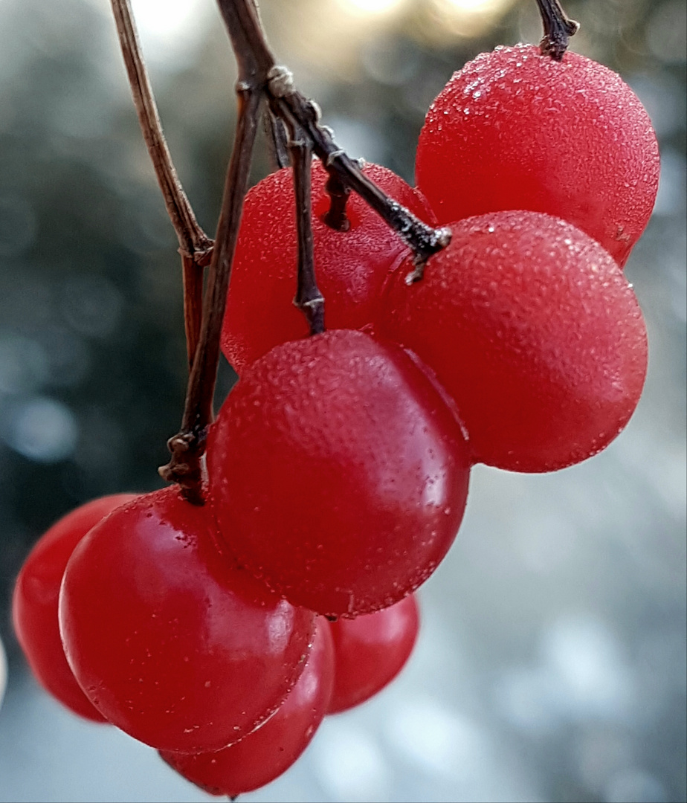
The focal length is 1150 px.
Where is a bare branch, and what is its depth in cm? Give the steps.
Position in the image: (213, 308)
Endpoints: (184, 494), (252, 89)
Size in pixels = √((252 − 184)² + (494 − 89)²) = 411 px
Actual size ≈ 1.4 cm
Depth = focal length × actual size / size in pixels = 1150 × 1.4 / 411 = 3.9 cm
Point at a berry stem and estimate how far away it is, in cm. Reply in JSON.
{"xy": [305, 233], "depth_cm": 3.8}
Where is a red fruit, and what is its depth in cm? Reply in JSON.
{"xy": [337, 472], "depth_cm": 3.6}
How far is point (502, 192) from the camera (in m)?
0.043
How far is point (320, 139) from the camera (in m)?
0.038
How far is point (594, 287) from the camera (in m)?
0.038
